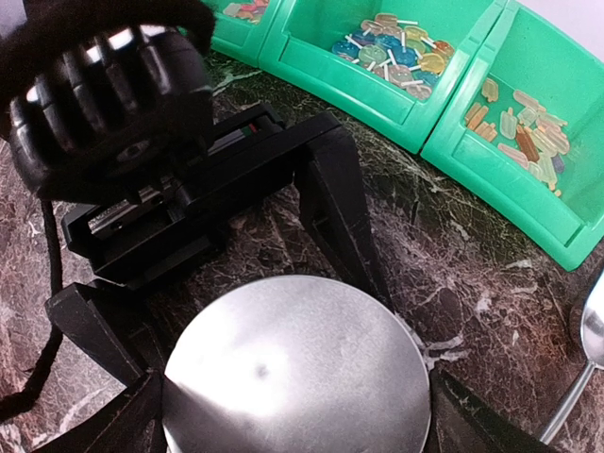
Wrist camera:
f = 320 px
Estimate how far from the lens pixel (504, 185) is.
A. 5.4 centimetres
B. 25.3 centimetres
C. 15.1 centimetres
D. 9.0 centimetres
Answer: C
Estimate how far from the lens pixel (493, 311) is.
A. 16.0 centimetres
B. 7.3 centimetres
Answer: A
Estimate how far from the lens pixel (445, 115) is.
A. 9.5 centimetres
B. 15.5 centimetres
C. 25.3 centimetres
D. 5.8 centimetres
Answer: B
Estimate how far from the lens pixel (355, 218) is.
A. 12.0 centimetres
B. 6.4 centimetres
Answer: A
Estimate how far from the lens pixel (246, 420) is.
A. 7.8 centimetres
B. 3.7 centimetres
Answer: A
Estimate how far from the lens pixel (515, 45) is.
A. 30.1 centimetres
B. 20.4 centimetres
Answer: B
